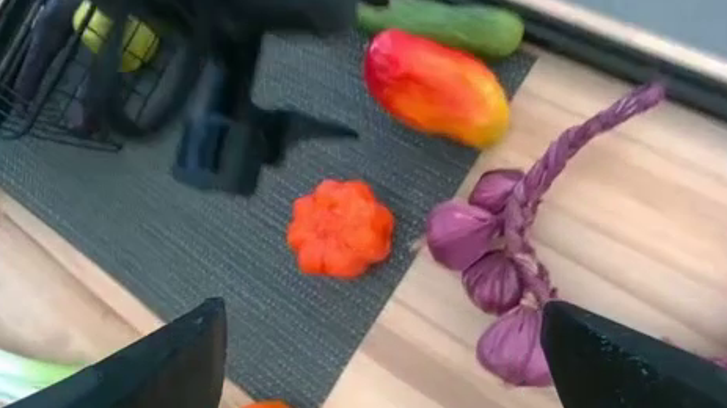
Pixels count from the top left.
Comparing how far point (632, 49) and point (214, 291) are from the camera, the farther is point (214, 291).
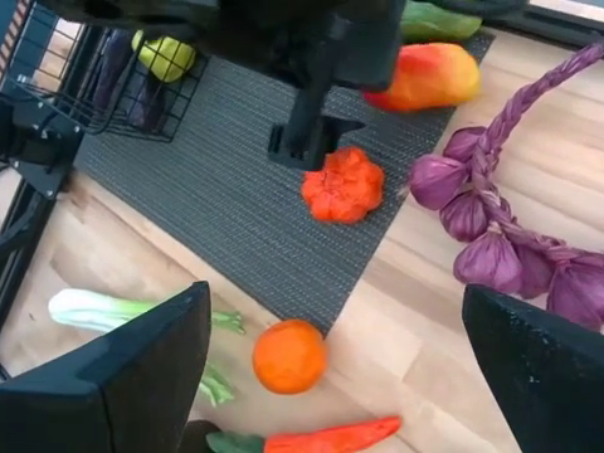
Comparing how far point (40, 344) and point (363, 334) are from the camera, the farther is point (40, 344).
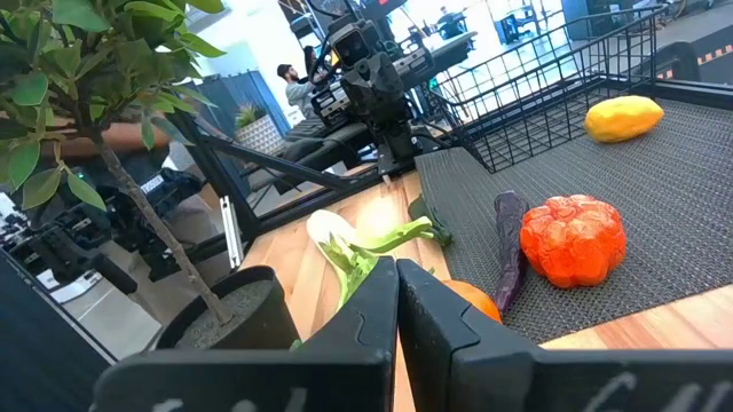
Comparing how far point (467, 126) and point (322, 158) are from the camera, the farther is point (322, 158).
